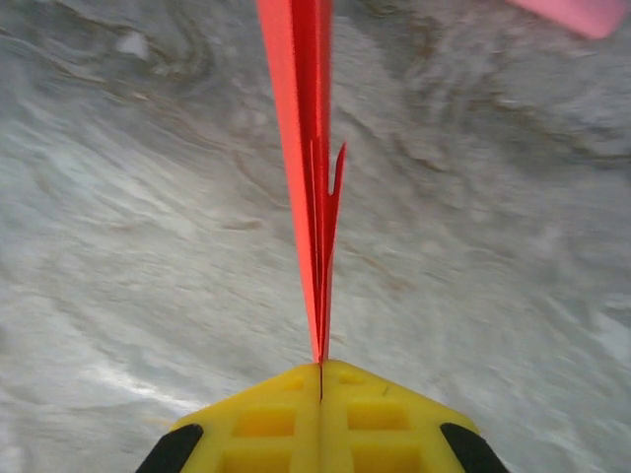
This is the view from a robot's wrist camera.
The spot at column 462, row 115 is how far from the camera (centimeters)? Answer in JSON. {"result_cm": 25.0}
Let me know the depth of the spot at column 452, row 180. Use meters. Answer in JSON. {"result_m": 0.246}
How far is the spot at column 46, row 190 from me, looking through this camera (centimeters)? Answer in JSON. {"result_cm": 25.4}
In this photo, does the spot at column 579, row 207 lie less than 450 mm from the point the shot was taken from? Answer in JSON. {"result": true}
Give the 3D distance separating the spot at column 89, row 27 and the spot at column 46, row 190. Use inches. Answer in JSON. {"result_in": 4.7}
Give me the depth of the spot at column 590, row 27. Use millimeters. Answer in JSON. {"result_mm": 242}
